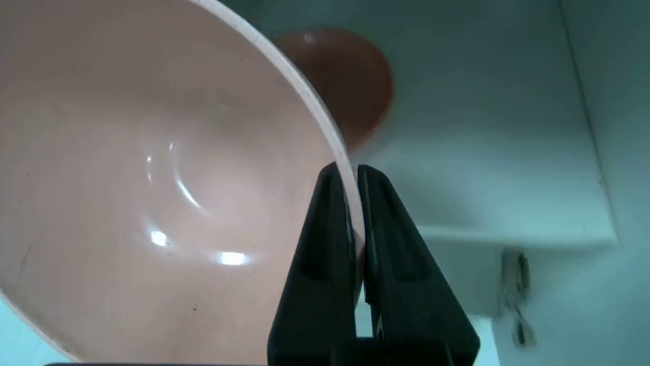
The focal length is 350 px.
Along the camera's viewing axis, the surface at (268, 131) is 0.142 m out.
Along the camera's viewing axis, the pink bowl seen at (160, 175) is 0.160 m out.
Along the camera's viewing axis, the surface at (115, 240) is 0.156 m out.
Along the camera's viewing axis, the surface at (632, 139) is 0.205 m out.
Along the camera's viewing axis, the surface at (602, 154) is 0.240 m out.
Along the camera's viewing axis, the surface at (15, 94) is 0.125 m out.
